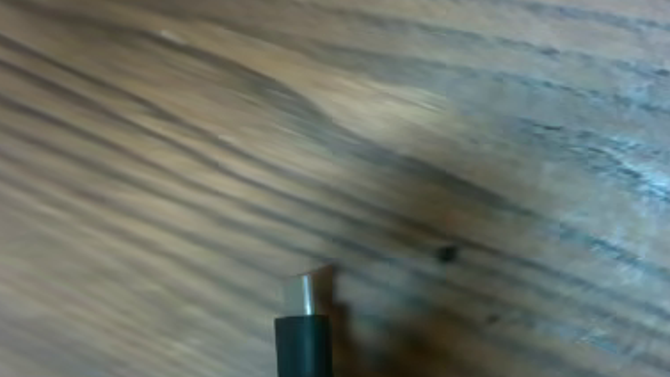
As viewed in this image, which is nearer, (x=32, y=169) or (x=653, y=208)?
(x=653, y=208)

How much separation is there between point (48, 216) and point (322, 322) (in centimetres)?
7.0

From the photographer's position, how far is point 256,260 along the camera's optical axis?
0.12m

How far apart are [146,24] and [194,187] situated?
0.126ft

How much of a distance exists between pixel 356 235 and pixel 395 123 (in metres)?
0.02

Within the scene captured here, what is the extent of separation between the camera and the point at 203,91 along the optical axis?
0.407ft

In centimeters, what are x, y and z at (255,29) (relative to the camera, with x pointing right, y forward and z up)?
(-1.7, 12.3, 3.3)

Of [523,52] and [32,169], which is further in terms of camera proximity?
[32,169]

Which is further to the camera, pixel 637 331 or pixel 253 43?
pixel 253 43

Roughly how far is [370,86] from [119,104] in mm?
56

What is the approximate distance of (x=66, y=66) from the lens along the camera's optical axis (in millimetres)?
133

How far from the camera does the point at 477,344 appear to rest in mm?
106

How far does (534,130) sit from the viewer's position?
0.353 ft

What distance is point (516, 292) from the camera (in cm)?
10.5

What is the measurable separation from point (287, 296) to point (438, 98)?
4.9 centimetres

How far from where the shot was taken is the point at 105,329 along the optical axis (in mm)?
124

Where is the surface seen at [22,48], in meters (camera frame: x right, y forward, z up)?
(-0.073, 0.136, 0.033)

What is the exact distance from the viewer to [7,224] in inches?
5.21

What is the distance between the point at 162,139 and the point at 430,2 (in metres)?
0.06

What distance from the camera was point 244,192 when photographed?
0.392ft

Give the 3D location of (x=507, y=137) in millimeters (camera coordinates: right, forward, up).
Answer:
(32, 109, 9)
